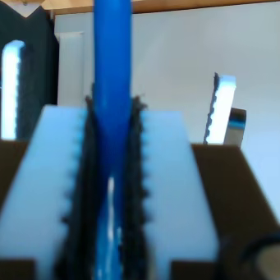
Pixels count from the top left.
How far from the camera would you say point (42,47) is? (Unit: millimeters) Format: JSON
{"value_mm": 1921}
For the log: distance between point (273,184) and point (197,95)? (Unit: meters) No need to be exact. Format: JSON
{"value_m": 0.45}
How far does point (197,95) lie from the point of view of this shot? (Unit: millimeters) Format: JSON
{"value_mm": 2002}
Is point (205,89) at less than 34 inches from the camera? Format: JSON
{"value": false}
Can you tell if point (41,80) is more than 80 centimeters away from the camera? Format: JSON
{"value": true}
